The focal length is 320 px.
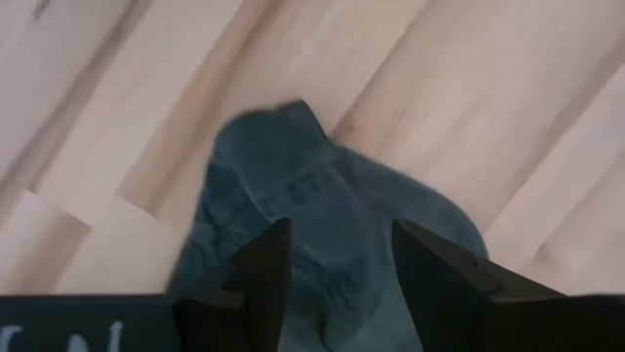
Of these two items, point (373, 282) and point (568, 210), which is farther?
point (568, 210)

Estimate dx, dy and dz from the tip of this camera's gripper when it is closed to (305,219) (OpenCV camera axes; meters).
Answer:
(-0.017, 0.007, 0.096)

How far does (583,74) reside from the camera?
0.225 m

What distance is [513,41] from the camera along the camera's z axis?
8.48 inches

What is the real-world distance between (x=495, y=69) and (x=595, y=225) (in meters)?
0.153

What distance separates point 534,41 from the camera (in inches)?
8.53

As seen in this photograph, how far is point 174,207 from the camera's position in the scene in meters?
0.214

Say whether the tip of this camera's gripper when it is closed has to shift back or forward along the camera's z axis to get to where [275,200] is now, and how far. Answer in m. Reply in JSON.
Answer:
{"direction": "forward", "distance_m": 0.093}

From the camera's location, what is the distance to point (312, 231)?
20.6 cm

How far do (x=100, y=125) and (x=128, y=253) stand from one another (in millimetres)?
88

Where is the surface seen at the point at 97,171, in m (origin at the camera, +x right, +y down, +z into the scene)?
(-0.143, -0.005, 0.205)

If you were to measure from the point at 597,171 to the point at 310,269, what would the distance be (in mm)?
233

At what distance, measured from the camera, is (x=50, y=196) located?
0.205 meters

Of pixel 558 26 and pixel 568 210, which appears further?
pixel 568 210

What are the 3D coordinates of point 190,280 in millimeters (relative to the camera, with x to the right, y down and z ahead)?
(-86, 70, 218)

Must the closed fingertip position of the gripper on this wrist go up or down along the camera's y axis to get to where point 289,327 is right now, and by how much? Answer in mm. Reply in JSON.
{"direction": "down", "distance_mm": 83}

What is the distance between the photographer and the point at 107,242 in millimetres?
214

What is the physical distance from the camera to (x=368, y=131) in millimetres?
218

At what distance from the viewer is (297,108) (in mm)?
203

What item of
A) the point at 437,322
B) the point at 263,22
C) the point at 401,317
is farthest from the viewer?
the point at 401,317

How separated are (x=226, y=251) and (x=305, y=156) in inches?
3.30

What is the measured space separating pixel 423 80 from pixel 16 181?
0.275m

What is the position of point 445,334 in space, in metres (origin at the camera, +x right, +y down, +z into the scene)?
(0.030, 0.036, 0.072)

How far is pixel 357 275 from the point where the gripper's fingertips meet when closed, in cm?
11.2

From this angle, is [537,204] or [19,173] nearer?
[19,173]

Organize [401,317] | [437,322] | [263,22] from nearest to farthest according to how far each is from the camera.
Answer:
[437,322] < [263,22] < [401,317]

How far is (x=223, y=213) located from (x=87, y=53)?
12.8 centimetres
